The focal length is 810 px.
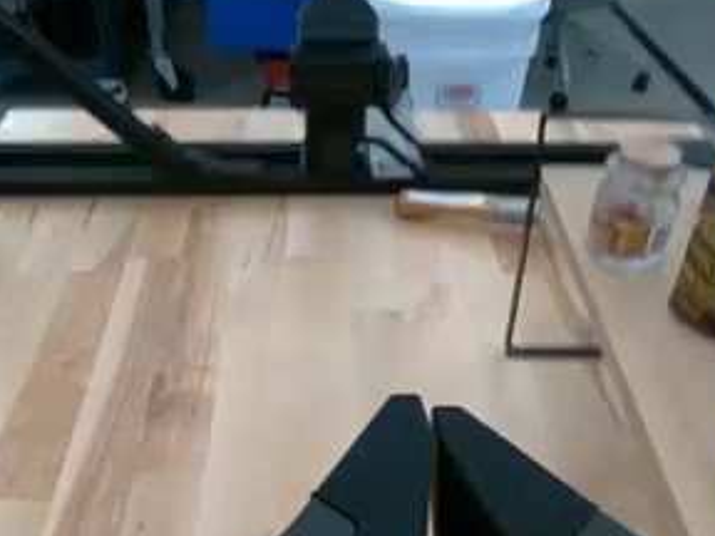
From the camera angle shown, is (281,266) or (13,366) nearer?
(13,366)

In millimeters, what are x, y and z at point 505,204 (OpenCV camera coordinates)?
(130, -55, 714)

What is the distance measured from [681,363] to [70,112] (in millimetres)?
739

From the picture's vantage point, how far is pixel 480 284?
655 millimetres

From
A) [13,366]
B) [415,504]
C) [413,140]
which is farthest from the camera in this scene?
[413,140]

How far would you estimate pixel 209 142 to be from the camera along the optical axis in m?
0.804

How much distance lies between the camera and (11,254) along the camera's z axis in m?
0.671

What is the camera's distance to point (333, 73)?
68.0 cm

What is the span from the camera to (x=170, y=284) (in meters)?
0.645

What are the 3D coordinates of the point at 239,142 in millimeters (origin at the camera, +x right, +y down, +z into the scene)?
(-117, -124, 806)

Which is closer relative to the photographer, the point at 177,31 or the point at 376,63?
the point at 376,63

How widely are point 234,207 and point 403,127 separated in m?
0.177

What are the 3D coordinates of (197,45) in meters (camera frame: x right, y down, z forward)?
(-0.574, -0.792, 2.909)

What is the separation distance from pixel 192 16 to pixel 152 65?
339 millimetres

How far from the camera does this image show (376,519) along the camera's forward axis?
7.1cm

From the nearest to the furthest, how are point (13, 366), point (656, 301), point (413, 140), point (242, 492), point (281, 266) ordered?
point (656, 301) < point (242, 492) < point (13, 366) < point (281, 266) < point (413, 140)

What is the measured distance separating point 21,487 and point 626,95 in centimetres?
275.5

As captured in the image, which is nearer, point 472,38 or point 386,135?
point 386,135

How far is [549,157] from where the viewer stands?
2.628 ft

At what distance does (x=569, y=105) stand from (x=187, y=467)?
8.241 ft

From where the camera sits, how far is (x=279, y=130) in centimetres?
87.5

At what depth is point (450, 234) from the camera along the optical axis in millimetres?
713
